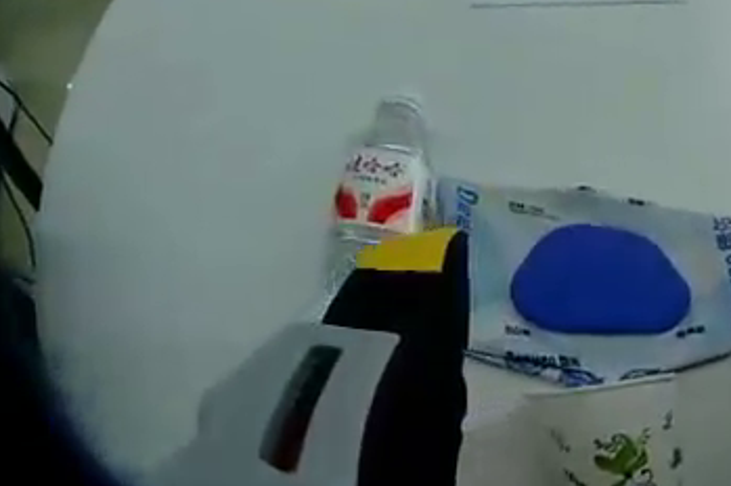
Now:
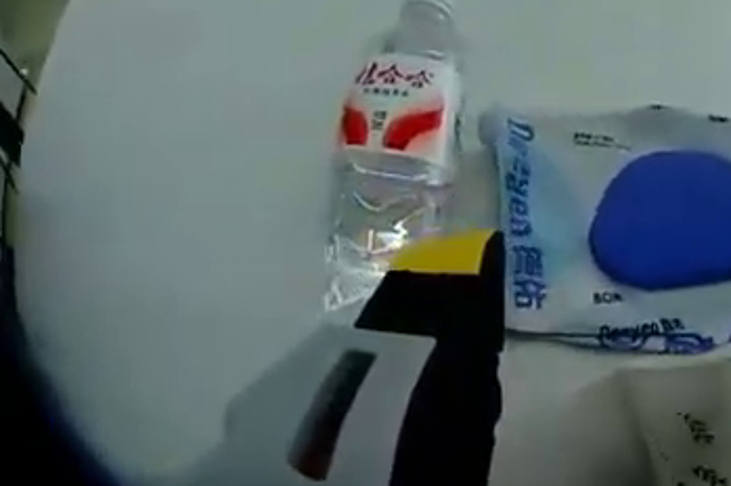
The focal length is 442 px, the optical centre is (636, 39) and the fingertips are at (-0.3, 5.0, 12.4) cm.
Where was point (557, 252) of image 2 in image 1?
[485, 292]
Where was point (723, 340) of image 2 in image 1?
[613, 379]
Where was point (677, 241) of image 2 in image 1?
[584, 293]
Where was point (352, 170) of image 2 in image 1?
[345, 236]
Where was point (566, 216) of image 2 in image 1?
[495, 266]
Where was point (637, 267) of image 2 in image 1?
[547, 310]
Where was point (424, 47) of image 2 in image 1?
[397, 141]
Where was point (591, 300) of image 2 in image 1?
[504, 331]
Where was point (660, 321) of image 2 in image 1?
[559, 357]
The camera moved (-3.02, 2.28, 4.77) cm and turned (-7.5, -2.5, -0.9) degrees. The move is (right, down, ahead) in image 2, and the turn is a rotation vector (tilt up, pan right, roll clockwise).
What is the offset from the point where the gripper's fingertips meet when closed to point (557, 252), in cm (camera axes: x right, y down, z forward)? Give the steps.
Match in image 1: (485, 292)
Lens distortion: too large to triangulate
Estimated depth ≈ 17.7 cm
Right of the camera ≈ -3.5 cm
Down from the camera ≈ 9.4 cm
Offset = (right, down, depth) − fingertips = (-3.5, 9.4, 17.7) − (-0.3, 5.0, 12.4) = (-3.2, 4.4, 5.3) cm
Between the fingers? no
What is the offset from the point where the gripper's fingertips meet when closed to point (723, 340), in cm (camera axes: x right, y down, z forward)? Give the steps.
Match in image 1: (613, 379)
Lens distortion: too large to triangulate
Estimated depth ≈ 16.9 cm
Right of the camera ≈ 4.1 cm
Down from the camera ≈ 14.1 cm
Offset = (right, down, depth) − fingertips = (4.1, 14.1, 16.9) − (-0.3, 5.0, 12.4) = (4.4, 9.1, 4.5) cm
Between the fingers? no
